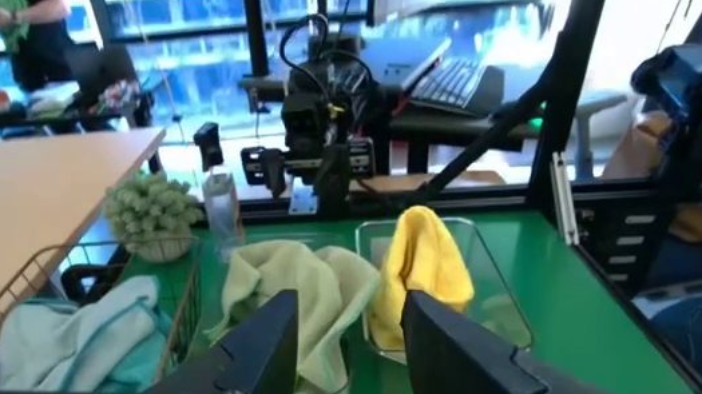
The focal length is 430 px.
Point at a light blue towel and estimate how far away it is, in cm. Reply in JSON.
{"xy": [74, 350], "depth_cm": 42.2}
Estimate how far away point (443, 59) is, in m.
1.283
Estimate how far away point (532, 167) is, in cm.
73.4
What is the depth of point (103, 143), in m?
1.196
